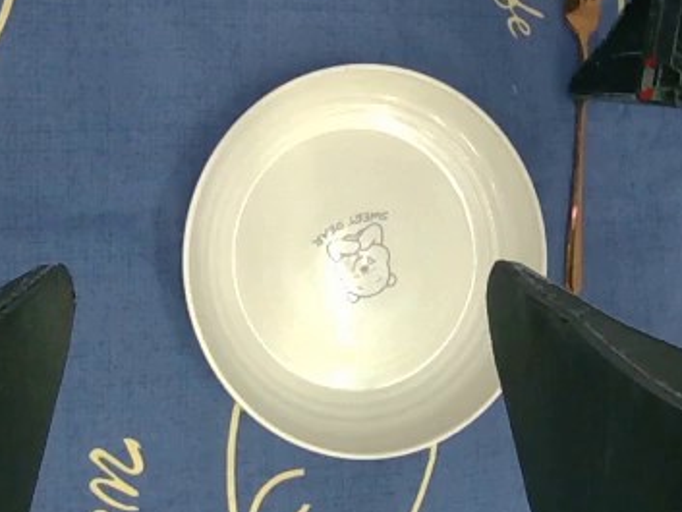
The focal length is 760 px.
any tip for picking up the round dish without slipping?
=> grip it by the rim, keep it level
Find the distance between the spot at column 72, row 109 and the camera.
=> About 0.351 m from the camera.
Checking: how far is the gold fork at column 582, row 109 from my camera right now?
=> That's 0.456 m.
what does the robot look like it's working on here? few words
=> probably table setting or clearing
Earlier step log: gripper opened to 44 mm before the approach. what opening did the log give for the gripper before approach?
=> 44 mm
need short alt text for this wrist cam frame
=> Tableware on blue cloth, gripper view
